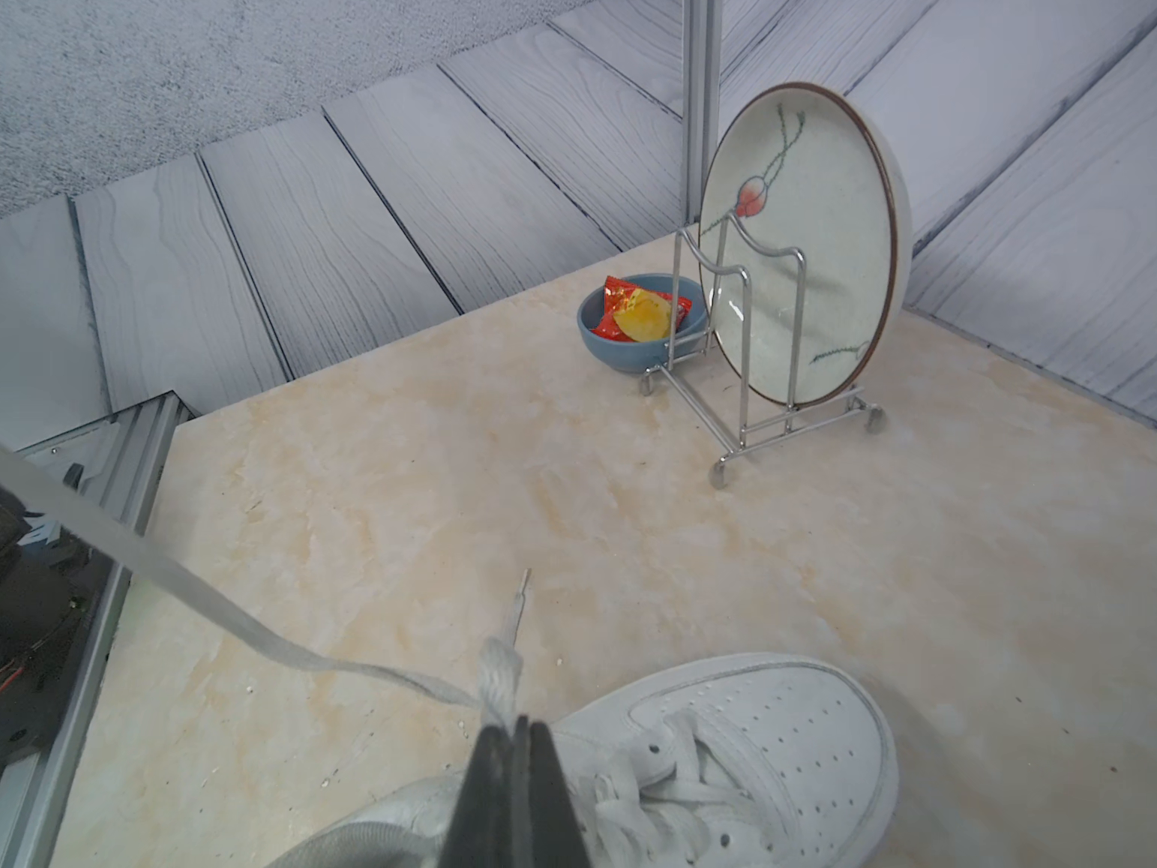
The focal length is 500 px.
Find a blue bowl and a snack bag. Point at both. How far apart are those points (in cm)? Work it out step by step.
Blue bowl: pixel (630, 356), depth ≈ 42.4 cm
Snack bag: pixel (636, 310), depth ≈ 44.4 cm
Offset in the image plane ≈ 4.3 cm
Depth offset = 44.4 - 42.4 = 2.0 cm
Distance = √(offset in the image plane² + depth offset²) = √(4.3² + 2.0²) = 4.7 cm
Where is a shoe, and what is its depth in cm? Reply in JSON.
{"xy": [730, 763], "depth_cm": 18.8}
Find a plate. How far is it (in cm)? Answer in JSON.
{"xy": [805, 175], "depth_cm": 29.0}
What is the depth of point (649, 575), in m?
0.317
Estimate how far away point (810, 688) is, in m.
0.212
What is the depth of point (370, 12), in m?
0.487
